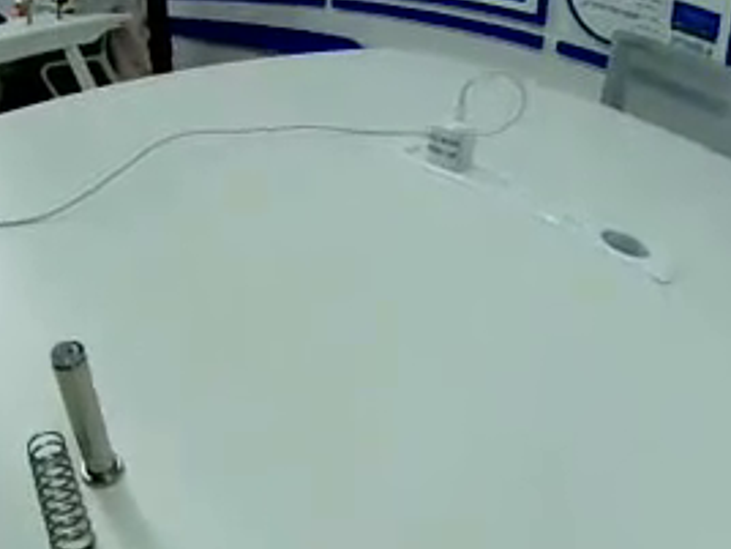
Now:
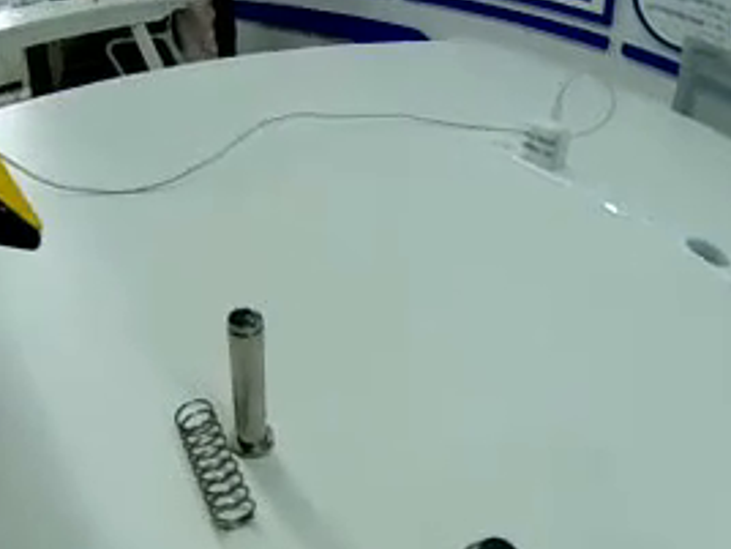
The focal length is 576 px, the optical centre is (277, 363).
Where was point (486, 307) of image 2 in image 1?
[365, 318]
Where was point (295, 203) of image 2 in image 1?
[181, 223]
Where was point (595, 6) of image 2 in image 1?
[529, 6]
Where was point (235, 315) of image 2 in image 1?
[61, 347]
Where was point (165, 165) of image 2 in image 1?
[61, 192]
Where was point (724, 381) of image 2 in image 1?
[632, 379]
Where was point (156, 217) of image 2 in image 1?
[44, 246]
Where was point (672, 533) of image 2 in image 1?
out of view
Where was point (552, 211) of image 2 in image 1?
[451, 214]
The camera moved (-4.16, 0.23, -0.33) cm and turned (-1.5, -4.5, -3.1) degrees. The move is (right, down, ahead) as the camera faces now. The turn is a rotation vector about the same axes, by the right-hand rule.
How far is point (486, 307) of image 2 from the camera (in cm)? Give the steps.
Same point in image 1: (365, 318)
Lens distortion: too large to triangulate
Depth by eye: about 28.8 cm
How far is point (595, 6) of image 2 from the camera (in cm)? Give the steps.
Same point in image 1: (529, 6)
Lens distortion: too large to triangulate
Depth by eye: about 166.5 cm
